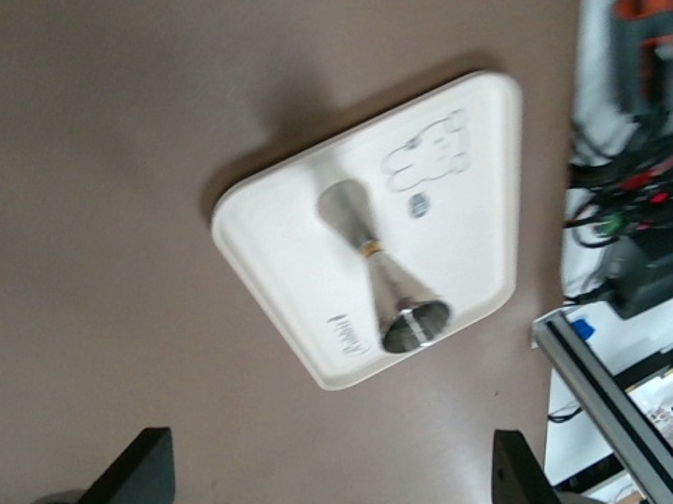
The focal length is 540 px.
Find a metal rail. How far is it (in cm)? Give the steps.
Position in the image: (614, 389)
Opposite edges: (610, 447), (648, 418)
Size in pixels = √((648 - 610)² + (447 - 418)²) = 48 px
Physical size ≈ 5.2 cm
Depth = focal length × physical size / size in pixels = 540 × 5.2 / 48 = 58.5 cm
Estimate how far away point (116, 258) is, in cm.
33.7
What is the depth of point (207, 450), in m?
0.570
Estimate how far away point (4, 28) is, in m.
0.226
